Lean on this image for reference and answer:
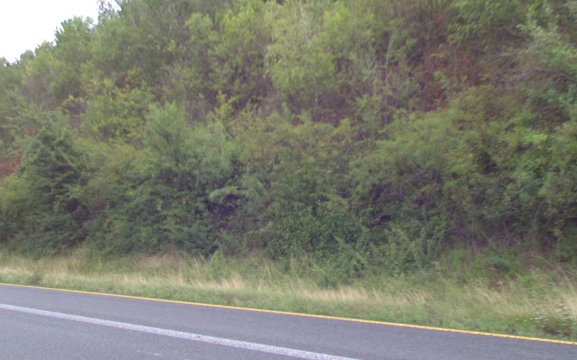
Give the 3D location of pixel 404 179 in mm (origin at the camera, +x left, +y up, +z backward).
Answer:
(-2692, 9, -13827)

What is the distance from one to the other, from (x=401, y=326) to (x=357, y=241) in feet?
17.3

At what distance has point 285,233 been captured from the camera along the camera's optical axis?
51.3 feet

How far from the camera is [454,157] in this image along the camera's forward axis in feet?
42.3

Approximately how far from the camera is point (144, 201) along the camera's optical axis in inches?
738

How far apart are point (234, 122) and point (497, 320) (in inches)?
561

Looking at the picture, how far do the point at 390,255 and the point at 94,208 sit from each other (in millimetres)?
13349

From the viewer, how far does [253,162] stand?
19228 mm

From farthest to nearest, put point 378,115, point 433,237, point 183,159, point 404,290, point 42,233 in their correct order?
point 42,233 → point 183,159 → point 378,115 → point 433,237 → point 404,290

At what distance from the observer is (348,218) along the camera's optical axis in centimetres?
1412

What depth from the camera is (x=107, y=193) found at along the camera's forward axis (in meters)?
20.9

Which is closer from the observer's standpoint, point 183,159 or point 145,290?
point 145,290

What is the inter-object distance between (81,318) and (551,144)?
32.8ft

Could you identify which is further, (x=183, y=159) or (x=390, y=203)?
(x=183, y=159)

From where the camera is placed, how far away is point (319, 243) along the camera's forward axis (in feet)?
48.4

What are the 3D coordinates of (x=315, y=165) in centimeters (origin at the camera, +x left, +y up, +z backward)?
(-70, 36, -1514)

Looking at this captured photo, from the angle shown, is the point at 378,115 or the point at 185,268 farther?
the point at 185,268

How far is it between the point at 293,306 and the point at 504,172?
543 cm

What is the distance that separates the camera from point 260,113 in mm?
19759

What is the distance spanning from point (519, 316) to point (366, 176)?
571 centimetres

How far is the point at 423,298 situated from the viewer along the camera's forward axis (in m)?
10.9

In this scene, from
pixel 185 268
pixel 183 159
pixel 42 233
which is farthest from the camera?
pixel 42 233

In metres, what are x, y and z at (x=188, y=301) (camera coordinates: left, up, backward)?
(2.19, -2.59, -12.47)
